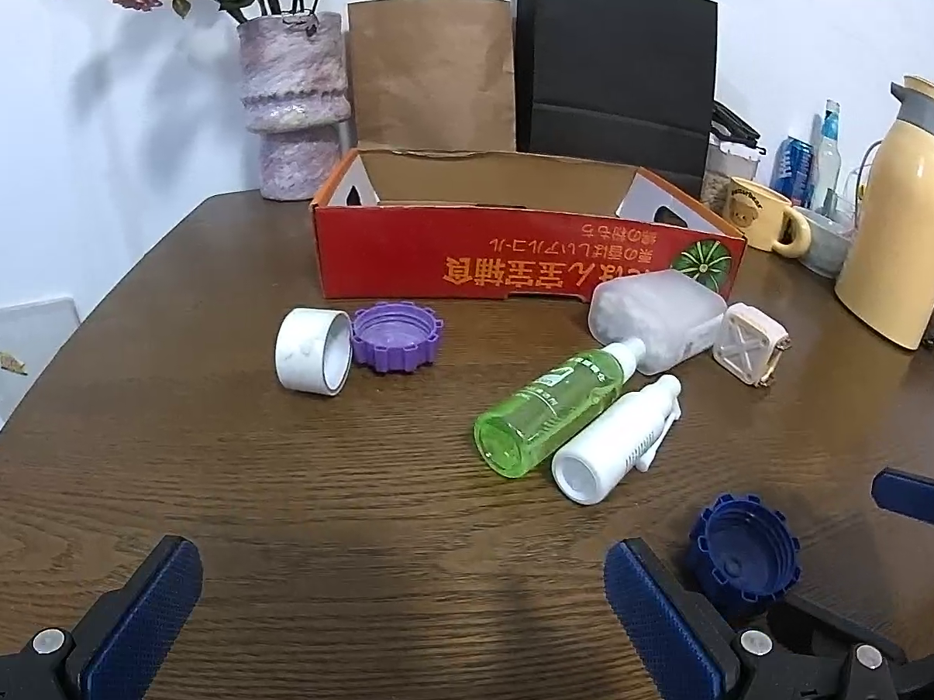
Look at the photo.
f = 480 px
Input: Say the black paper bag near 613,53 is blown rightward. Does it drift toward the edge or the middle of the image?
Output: the edge
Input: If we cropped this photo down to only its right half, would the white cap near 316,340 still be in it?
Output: no
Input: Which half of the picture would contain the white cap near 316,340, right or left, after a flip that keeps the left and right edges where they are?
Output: left
